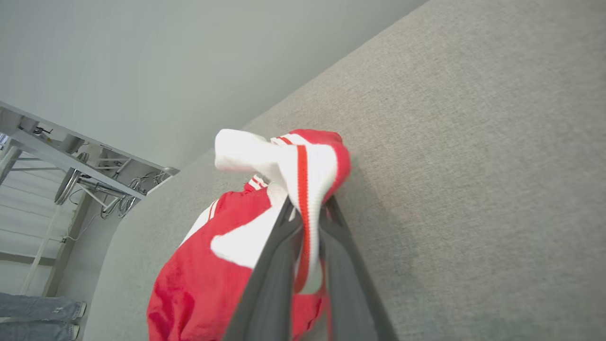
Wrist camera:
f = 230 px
If I'm looking through this camera, how far away is the point at (132, 251)?
=> approx. 47.8 cm
If I'm looking through this camera, how far away is the point at (405, 323)?
=> approx. 16.1 cm
If I'm looking through this camera, how far away is the point at (102, 200)?
=> approx. 225.0 cm
If I'm looking through this camera, how far away is the point at (496, 255)?
=> approx. 14.8 cm
If I'm looking through this camera, how far away is the point at (539, 94)?
=> approx. 17.1 cm
If I'm looking through this camera, how far away is the point at (419, 211)?
=> approx. 18.5 cm
